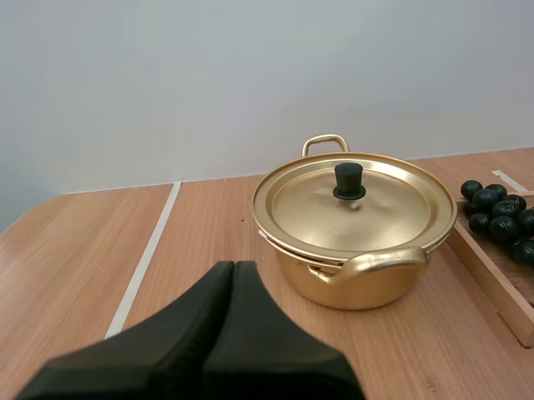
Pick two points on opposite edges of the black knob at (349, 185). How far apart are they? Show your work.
Physical size ≈ 3.2 cm
Edges: (349, 162), (349, 200)
Size in pixels = 200 - 162 = 38 px
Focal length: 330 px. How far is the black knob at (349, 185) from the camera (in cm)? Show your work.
Distance = focal length × physical size / size in pixels = 330 × 3.2 / 38 = 27.8 cm
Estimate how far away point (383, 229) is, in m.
0.242
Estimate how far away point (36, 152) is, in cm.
47.6
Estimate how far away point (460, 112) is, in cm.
45.7
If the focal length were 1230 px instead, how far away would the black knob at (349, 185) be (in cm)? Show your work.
Distance = focal length × physical size / size in pixels = 1230 × 3.2 / 38 = 103.6 cm
